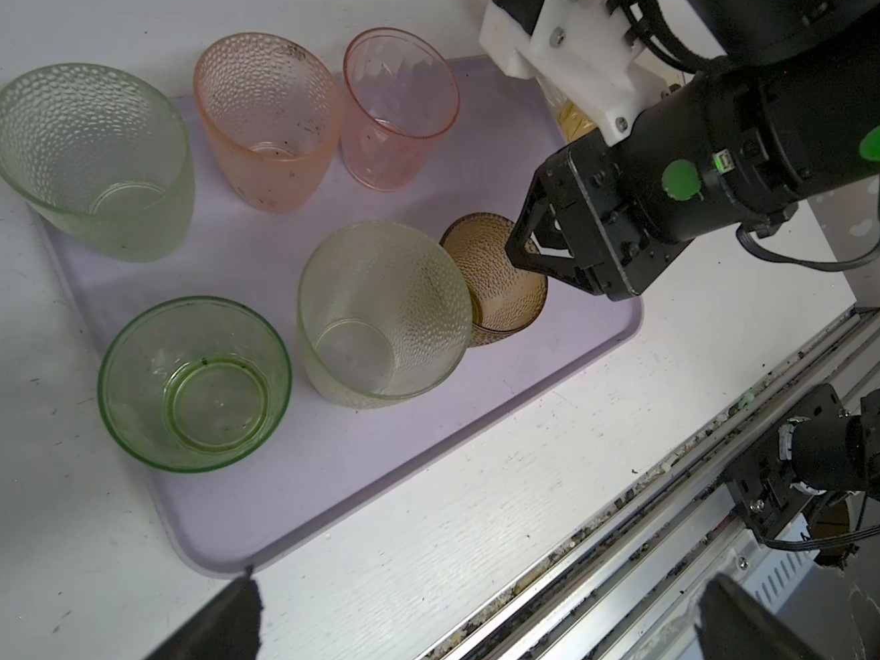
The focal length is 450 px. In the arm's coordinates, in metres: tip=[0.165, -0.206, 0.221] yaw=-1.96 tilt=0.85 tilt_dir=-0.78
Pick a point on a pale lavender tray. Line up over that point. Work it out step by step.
Pale lavender tray: at (336, 454)
Where the gripper would land: (335, 528)
Error right in the picture ≈ -0.004 m
Error up in the picture ≈ 0.042 m
Picture right, in the arm's axes = (cos(yaw), sin(yaw)) = (cos(-1.96), sin(-1.96)) = (-0.379, -0.925)
Picture up, in the arm's axes = (-sin(yaw), cos(yaw)) = (0.925, -0.379)
Move = error right × picture right + error up × picture up = -0.004 × (-0.379, -0.925) + 0.042 × (0.925, -0.379) = (0.040, -0.012) m
Target = tip + move = (0.165, -0.206) + (0.040, -0.012) = (0.205, -0.218) m
Length of the move = √(0.040² + (-0.012)²) = 0.042 m
Lined up before the move (within 0.02 m)? 0.042 ≥ 0.02, so no
